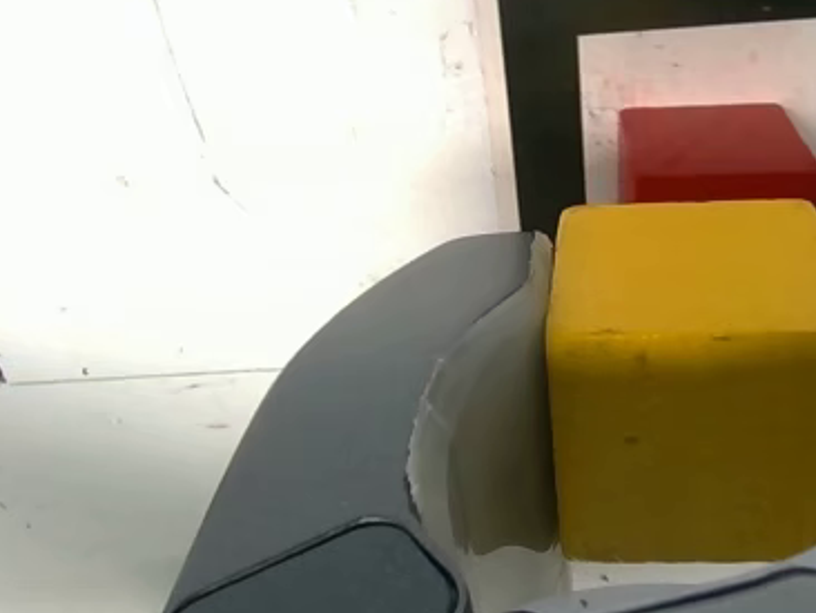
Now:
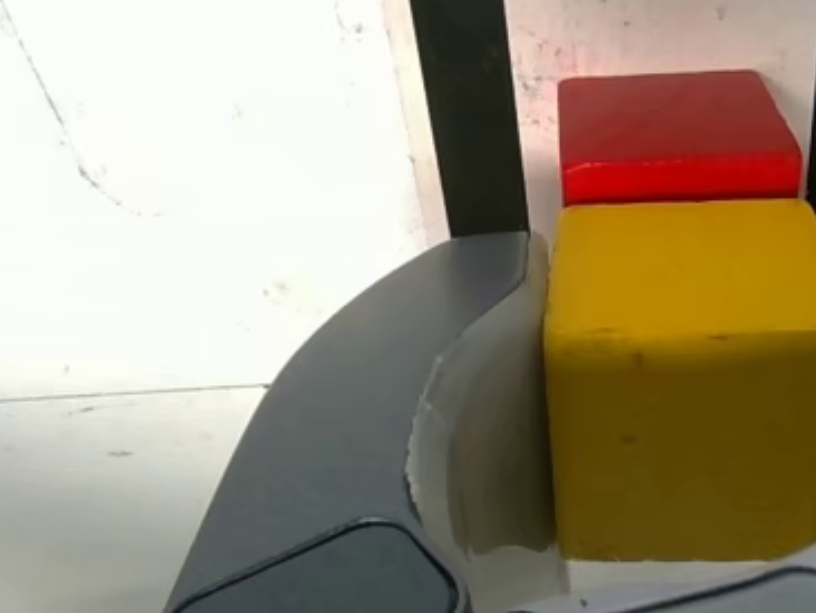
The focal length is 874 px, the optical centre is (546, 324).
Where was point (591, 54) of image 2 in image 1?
[647, 89]
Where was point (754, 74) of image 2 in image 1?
[778, 106]
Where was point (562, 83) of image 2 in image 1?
[622, 112]
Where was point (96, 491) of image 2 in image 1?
[192, 461]
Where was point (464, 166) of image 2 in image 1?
[537, 179]
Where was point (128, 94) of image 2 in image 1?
[261, 116]
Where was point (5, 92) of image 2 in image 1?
[158, 113]
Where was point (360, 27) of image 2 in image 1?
[459, 65]
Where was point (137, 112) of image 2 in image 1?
[267, 131]
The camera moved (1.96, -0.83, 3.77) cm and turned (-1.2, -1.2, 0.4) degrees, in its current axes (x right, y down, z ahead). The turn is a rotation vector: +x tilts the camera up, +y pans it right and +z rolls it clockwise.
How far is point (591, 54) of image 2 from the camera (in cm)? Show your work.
Same point in image 1: (647, 89)
Lens distortion: small
Corrected for the turn = (647, 89) rotated by (1.2, 1.2, -0.4) degrees = (665, 68)
Shift in x = 665 - 591 = 74 px
Pixels from centre = 665 - 546 = 119 px
Depth = (focal length * move right - pixels from centre * move ahead) / shift = (874 * 1.96 - 119 * 3.77) / 74 = (1713.04 - 448.63) / 74 = 1264.41 / 74 = 17.1 cm
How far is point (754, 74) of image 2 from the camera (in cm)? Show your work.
Same point in image 1: (778, 106)
Lens distortion: small
Corrected for the turn = (778, 106) rotated by (1.2, 1.2, -0.4) degrees = (797, 83)
Shift in x = 797 - 754 = 43 px
Pixels from centre = 797 - 546 = 251 px
Depth = (focal length * move right - pixels from centre * move ahead) / shift = (874 * 1.96 - 251 * 3.77) / 43 = (1713.04 - 946.27) / 43 = 766.77 / 43 = 17.8 cm
